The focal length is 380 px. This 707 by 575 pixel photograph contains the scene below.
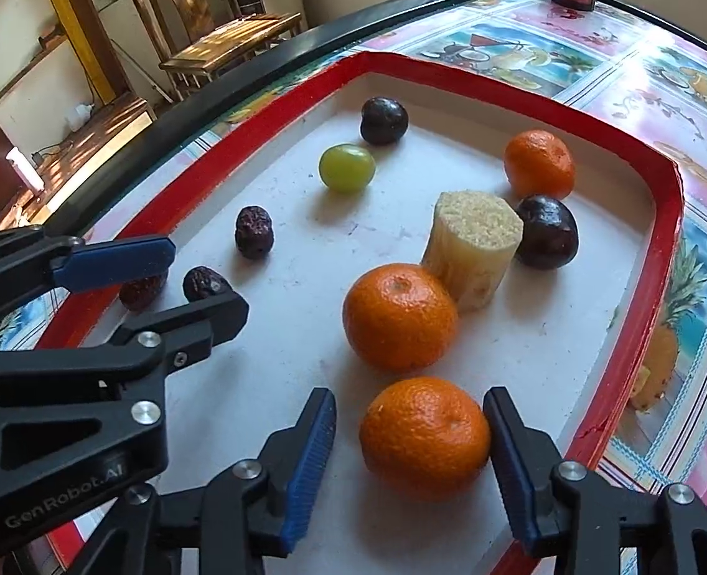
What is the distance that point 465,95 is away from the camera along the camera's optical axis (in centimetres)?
18.8

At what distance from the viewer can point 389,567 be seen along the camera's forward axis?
0.097 metres

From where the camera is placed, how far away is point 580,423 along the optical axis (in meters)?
0.099

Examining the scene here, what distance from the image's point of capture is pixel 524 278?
0.457 ft

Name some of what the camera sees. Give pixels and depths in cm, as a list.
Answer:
- orange [424, 437]: 8.9 cm
- red-rimmed white tray [655, 266]: 11.2 cm

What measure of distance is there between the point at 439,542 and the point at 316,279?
0.109 meters

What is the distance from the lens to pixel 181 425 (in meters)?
0.135

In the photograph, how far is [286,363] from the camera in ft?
0.460

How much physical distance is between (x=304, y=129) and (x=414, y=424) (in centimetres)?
18.2

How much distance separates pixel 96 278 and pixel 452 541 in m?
0.161

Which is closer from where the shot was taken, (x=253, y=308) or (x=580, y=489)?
(x=580, y=489)

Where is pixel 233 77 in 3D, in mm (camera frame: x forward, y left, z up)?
(279, 107, 176)

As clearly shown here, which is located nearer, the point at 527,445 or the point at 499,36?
the point at 527,445

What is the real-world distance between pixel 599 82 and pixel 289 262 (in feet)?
0.841

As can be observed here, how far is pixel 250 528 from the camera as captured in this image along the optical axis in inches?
2.49

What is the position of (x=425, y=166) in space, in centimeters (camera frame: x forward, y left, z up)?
(17.9, -3.4, 6.0)

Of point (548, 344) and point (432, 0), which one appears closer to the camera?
point (548, 344)

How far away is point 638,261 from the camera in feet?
0.428
